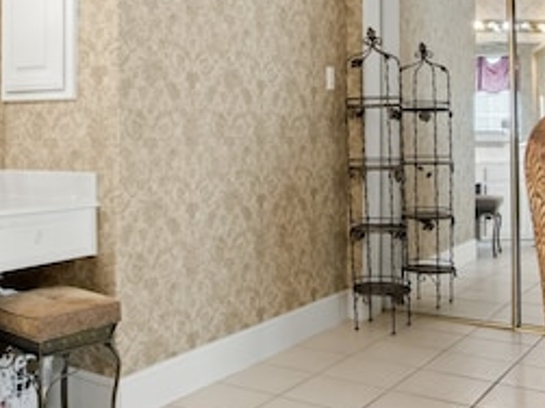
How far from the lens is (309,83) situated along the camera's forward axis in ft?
13.3

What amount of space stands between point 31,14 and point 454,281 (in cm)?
299

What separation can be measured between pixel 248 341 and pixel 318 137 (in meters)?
1.22

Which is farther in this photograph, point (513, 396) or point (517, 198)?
point (517, 198)

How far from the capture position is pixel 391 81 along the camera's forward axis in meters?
4.55

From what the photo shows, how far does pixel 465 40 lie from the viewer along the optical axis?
14.4ft

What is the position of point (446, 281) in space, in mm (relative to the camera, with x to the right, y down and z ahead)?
(1066, 461, 4816)

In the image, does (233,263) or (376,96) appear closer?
(233,263)

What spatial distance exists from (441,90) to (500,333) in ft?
4.65

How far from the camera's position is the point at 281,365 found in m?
3.63

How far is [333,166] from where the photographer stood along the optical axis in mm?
4334

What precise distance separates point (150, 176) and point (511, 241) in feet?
7.81

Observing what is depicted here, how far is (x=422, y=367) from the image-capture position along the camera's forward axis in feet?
12.0

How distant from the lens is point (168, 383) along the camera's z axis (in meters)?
3.10

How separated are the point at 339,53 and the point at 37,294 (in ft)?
8.10

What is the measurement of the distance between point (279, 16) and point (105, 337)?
6.31 feet

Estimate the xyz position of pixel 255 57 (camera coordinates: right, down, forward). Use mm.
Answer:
(-87, -716, 3563)

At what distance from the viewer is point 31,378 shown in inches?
111

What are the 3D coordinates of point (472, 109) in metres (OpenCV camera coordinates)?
(1.15, -0.56, 4.41)

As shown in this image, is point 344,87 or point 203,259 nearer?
point 203,259

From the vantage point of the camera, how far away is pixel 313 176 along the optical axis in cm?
413
